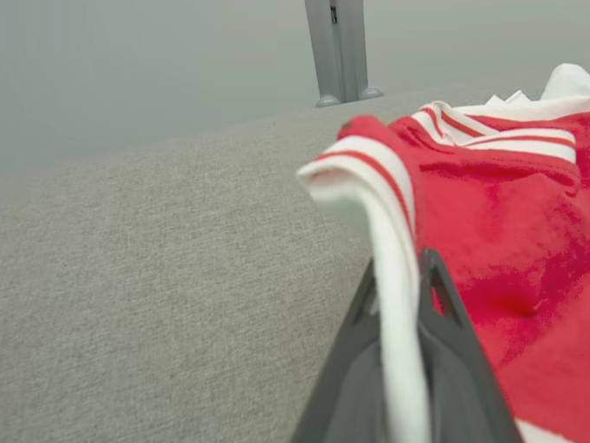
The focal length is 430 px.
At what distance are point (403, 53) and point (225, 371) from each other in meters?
0.56

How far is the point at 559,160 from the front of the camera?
0.20 meters

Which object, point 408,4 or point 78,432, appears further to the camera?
point 408,4

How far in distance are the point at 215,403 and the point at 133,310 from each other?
0.07m

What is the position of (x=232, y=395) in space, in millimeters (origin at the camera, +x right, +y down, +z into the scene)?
(-23, 66, 164)

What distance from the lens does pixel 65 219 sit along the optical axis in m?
0.28

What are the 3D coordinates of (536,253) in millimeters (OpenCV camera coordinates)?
(97, 13, 156)

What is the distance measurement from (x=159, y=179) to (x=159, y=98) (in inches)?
13.77

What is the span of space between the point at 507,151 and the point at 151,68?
19.35 inches

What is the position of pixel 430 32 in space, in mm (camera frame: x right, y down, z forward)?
(194, -274, 595)

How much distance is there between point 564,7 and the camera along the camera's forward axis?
596 millimetres

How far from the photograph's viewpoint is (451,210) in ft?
0.63

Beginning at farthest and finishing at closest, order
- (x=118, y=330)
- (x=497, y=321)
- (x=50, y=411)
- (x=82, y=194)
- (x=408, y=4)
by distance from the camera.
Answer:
(x=408, y=4)
(x=82, y=194)
(x=118, y=330)
(x=50, y=411)
(x=497, y=321)

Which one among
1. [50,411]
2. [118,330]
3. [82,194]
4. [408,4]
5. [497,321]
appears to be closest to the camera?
[497,321]

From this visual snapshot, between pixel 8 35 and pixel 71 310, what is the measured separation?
457 mm

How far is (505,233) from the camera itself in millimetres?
170

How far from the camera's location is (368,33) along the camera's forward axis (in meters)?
0.59

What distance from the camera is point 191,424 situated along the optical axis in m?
0.16

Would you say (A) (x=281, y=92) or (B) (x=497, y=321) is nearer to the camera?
(B) (x=497, y=321)

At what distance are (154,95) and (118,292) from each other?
17.44 inches

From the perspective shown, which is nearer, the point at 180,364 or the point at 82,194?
the point at 180,364

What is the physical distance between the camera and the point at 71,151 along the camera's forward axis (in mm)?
630

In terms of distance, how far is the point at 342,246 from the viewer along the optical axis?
0.21 m
